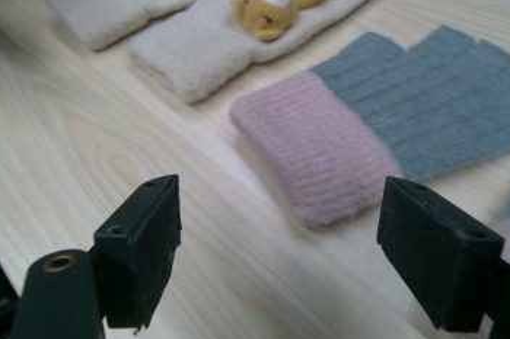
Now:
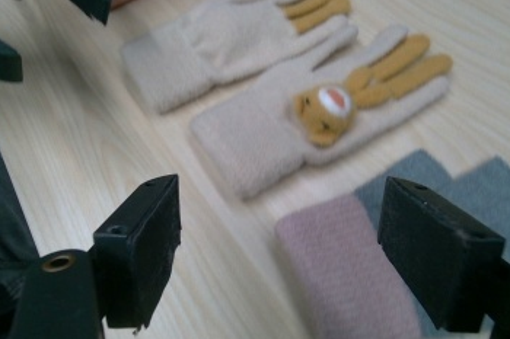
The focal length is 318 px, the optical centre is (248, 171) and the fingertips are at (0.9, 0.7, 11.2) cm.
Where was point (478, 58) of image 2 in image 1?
out of view
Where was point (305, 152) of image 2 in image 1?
[251, 46]
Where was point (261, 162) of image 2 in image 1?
[207, 58]
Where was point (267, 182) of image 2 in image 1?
[216, 81]
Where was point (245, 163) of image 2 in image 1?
[189, 61]
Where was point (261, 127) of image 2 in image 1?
[203, 34]
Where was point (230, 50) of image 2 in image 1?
out of view
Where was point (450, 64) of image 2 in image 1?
out of view
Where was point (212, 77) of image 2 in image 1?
[146, 7]
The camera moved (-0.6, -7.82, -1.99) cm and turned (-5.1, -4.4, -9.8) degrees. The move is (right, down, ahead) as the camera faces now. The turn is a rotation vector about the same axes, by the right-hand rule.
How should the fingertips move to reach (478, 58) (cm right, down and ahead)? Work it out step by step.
In image 1: out of view, so can't triangulate
Estimated depth ≈ 25.3 cm
Right of the camera ≈ 18.5 cm
Down from the camera ≈ -9.1 cm
From the fingertips = (right, down, depth) - fingertips = (18.5, -9.1, 25.3) - (0.9, 0.7, 11.2) = (17.6, -9.8, 14.1) cm
Between the fingers? no
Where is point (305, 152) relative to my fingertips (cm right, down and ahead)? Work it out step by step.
In image 1: (251, 46)
Lens distortion: small
Without the rotation = (251, 46) rotated by (5.1, 4.4, 9.8) degrees = (301, 16)
Parallax in y = 16 - 152 = -136 px
Pixels from centre = 16 - 171 = -155 px
Depth = (focal length * move down - pixels from centre * move ahead) / parallax = (318 * (-7.82) - (-155) * (-1.99)) / (-136) = (-2486.76 - 308.45) / (-136) = -2795.21 / (-136) = 20.6 cm
Right of the camera = (x - centre x) * depth / focal length = (305 - 248) * 20.6 / 318 = 3.7 cm
Down from the camera = (y - centre y) * depth / focal length = (152 - 171) * 20.6 / 318 = -1.2 cm
From the fingertips = (right, down, depth) - fingertips = (3.7, -1.2, 20.6) - (0.9, 0.7, 11.2) = (2.8, -1.9, 9.4) cm
Between the fingers? no
